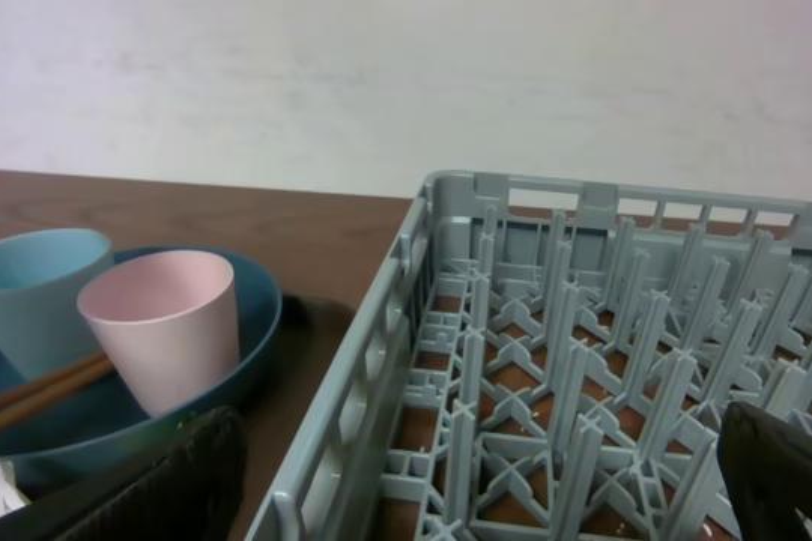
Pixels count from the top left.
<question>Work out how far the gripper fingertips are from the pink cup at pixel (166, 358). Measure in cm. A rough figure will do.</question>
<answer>23 cm</answer>
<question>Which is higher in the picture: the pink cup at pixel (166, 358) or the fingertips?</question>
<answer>the pink cup at pixel (166, 358)</answer>
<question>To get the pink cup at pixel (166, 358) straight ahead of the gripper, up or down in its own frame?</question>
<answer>down</answer>
